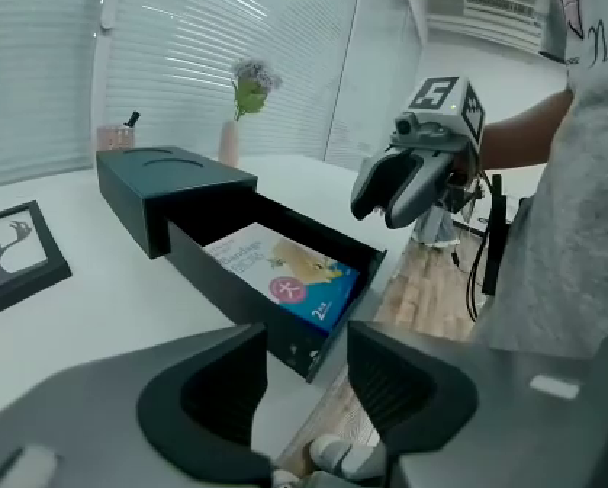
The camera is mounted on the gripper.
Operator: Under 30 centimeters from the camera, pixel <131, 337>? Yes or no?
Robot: yes
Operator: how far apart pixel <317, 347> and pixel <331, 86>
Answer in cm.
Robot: 124.5 centimeters
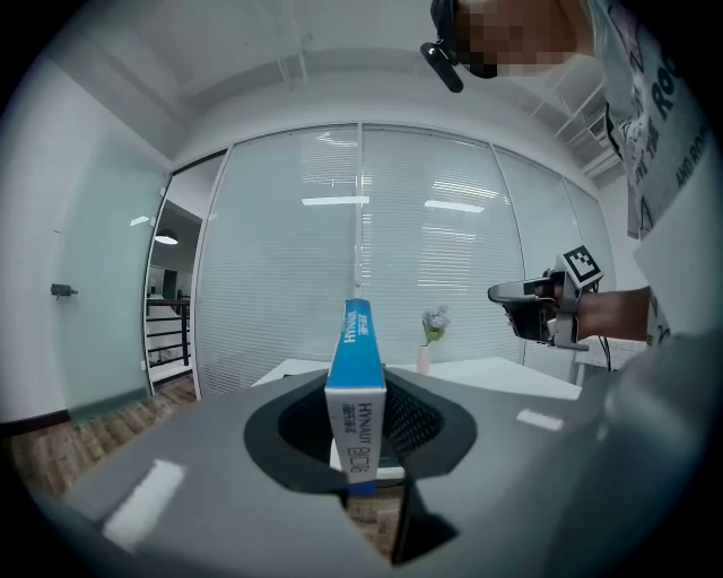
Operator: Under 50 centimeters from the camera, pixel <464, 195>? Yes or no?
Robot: no
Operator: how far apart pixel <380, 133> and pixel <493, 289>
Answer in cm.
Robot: 137.9 centimeters
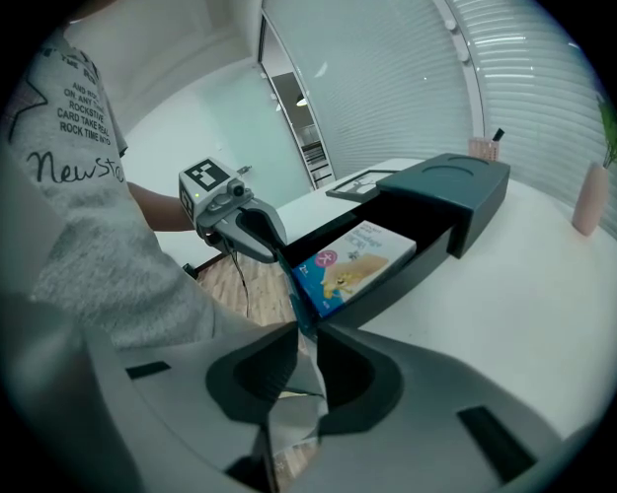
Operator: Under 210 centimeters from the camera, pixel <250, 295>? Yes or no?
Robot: yes
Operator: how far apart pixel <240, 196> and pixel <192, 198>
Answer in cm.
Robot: 7.5 centimeters
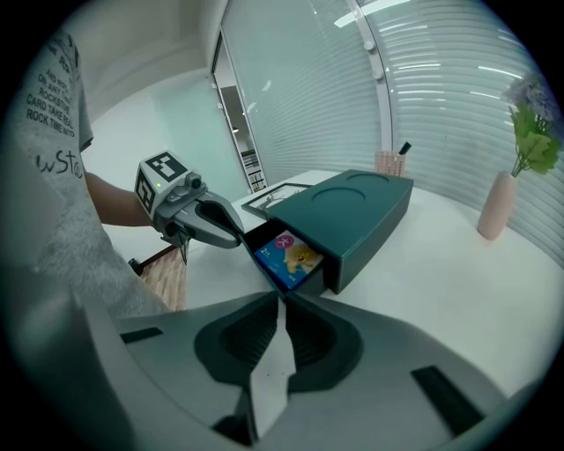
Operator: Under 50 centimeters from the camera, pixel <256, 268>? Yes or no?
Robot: yes
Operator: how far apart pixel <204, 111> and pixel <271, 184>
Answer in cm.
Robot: 166.2 centimeters
